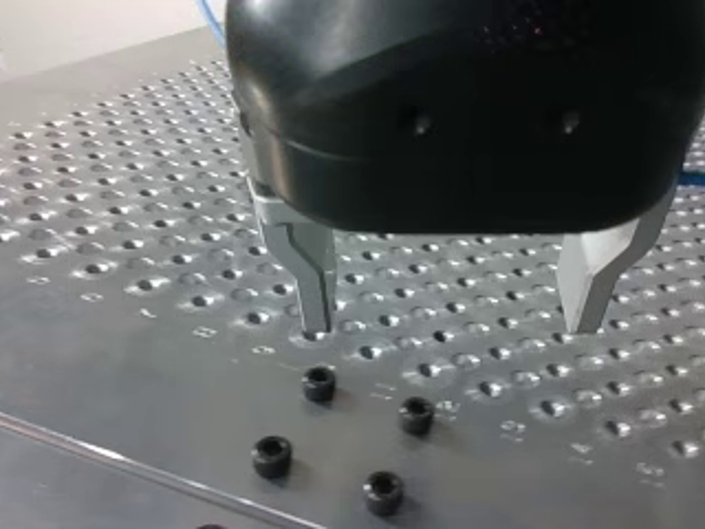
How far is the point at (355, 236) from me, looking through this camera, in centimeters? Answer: 28.2 cm
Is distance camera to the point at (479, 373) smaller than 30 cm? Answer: Yes
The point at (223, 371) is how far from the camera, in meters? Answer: 0.200 m
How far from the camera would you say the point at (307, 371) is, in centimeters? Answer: 20.5 cm
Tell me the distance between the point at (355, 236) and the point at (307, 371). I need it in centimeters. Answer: 9.1 cm
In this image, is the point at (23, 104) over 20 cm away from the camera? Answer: Yes
